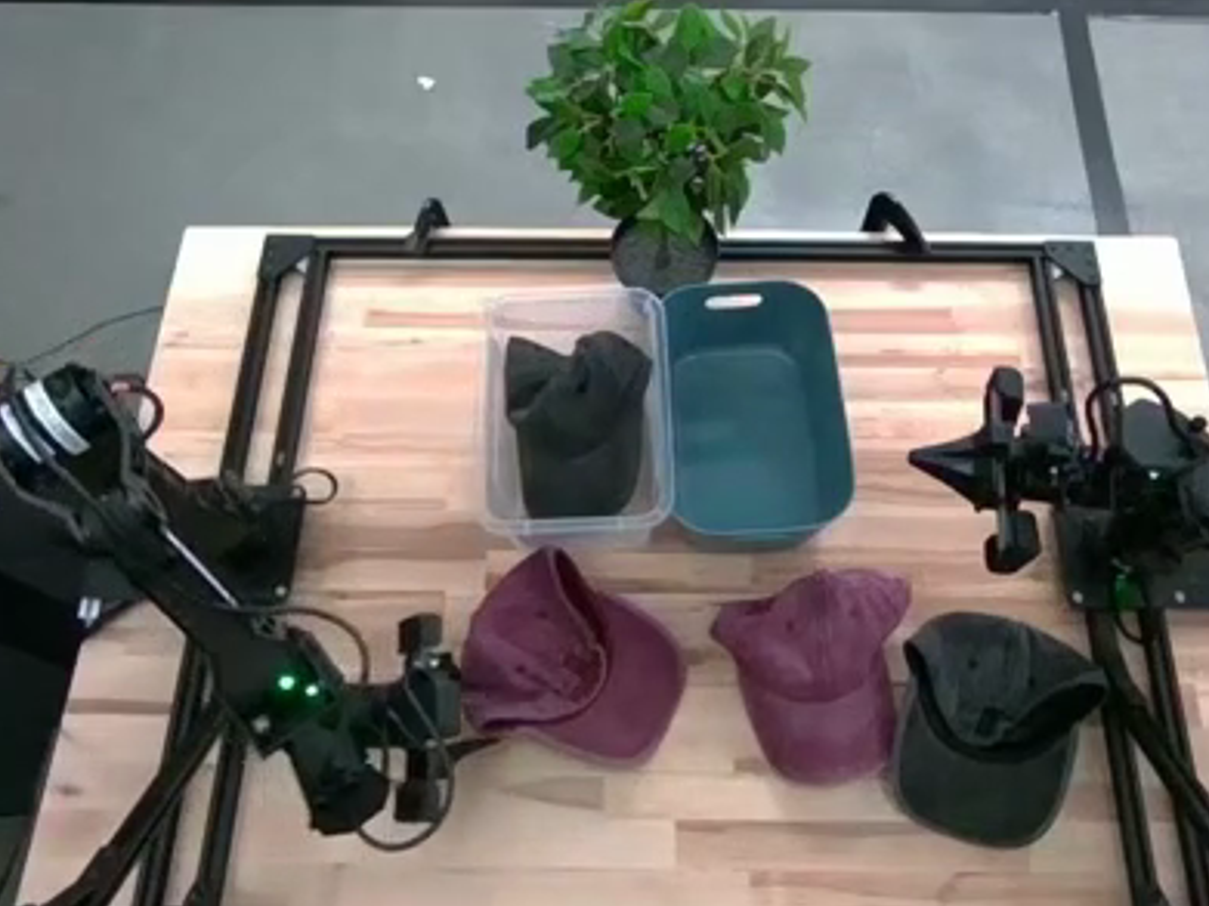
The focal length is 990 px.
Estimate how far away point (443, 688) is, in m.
0.833
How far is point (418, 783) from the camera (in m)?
0.852
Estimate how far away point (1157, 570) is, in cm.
94.2
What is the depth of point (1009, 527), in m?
0.828
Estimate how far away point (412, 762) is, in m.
0.875
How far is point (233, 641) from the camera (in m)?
0.747
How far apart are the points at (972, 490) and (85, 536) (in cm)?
71.2
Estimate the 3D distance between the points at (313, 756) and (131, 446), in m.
0.270
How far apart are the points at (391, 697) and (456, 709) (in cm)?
6.0
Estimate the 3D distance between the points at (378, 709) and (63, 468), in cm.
32.1
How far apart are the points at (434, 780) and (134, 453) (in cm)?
38.1
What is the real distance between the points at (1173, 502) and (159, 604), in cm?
80.2
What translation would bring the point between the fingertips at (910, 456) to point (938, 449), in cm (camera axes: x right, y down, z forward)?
2.3, -0.6, -0.7
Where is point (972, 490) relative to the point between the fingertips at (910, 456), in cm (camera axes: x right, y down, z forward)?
5.5, 3.1, -0.4
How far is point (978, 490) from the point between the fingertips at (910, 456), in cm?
6.7
